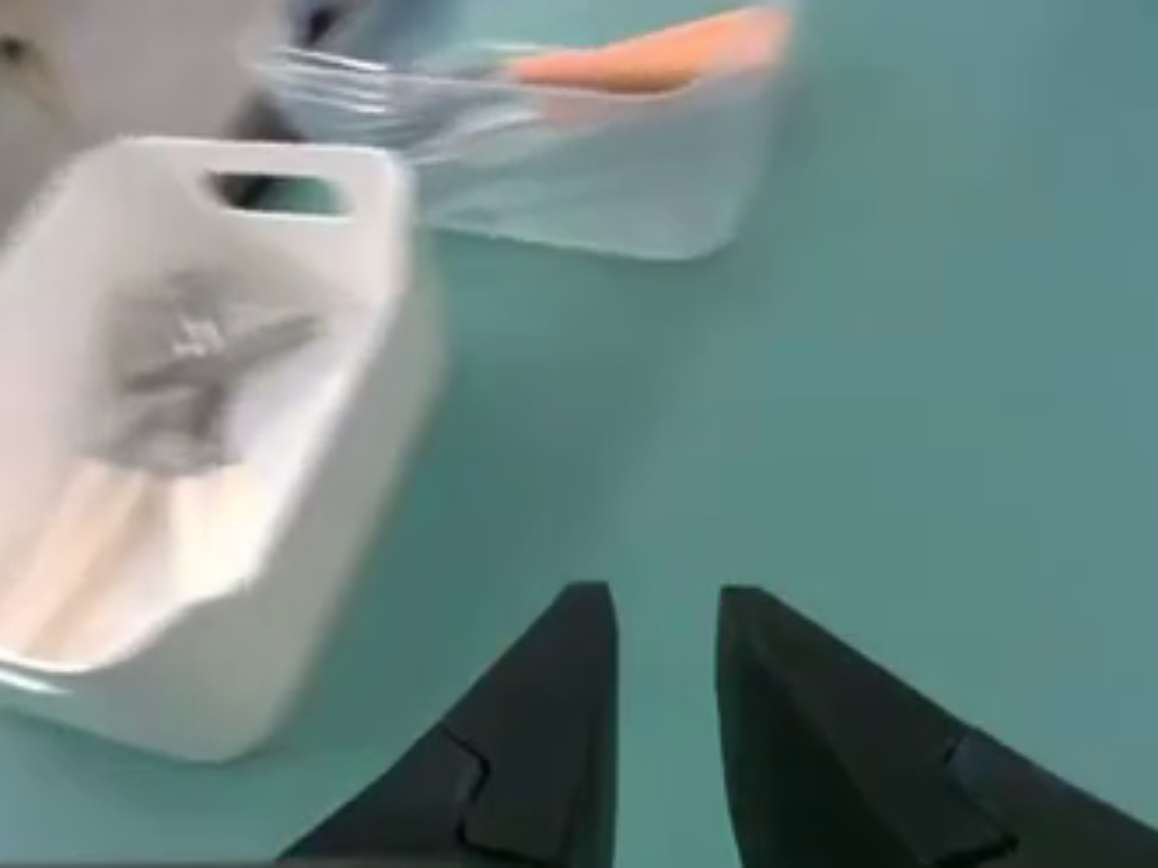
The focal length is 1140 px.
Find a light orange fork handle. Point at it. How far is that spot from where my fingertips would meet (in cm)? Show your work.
Where the fingertips would meet: at (668, 632), depth ≈ 11.0 cm
Light orange fork handle: at (736, 40), depth ≈ 44.4 cm
Ahead = object depth - fingertip depth = 44.4 - 11.0 = 33.4 cm
Right of the fingertips ≈ 5.8 cm
Down from the fingertips ≈ -17.4 cm
Distance = √(ahead² + right² + down²) = √(33.4² + 5.8² + (-17.4)²) = 38.1 cm
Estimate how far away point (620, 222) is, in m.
0.442
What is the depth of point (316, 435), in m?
0.337
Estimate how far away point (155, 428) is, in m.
0.416
